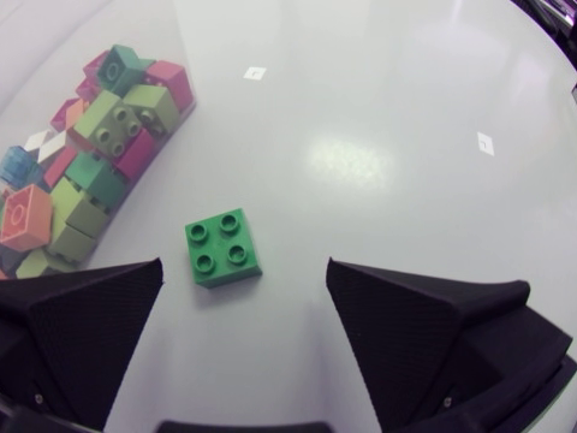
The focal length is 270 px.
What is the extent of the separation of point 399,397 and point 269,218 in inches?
4.46

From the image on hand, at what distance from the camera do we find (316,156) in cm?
16.5

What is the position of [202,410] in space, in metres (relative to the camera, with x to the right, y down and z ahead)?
(-0.040, 0.104, 0.112)

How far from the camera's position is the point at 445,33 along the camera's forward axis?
0.223m

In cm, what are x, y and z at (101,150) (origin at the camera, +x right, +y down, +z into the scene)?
(-10.2, -3.5, 12.1)

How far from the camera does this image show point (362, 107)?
0.179 metres

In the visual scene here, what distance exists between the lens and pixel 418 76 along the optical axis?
192mm

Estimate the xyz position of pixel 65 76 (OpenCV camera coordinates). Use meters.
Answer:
(-0.095, -0.060, 0.077)

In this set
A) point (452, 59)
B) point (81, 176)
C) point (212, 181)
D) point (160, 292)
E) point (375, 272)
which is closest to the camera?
point (375, 272)

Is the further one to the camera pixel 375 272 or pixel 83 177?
pixel 83 177

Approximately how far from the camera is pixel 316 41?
21.3 centimetres

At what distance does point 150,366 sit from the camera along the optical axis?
0.396ft

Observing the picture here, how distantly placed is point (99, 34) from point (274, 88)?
133mm

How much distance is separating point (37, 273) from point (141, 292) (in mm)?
86

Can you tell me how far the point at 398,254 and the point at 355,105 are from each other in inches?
4.22

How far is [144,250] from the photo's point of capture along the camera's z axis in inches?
5.76

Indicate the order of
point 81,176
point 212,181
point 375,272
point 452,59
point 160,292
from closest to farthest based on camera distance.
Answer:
point 375,272, point 81,176, point 160,292, point 212,181, point 452,59

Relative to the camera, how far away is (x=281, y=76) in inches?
7.70

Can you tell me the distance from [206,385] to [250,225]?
0.092 meters

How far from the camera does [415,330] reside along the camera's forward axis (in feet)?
0.190

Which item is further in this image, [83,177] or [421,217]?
[421,217]

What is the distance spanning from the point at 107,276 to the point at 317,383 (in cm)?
10.8

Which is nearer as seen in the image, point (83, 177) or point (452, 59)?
point (83, 177)
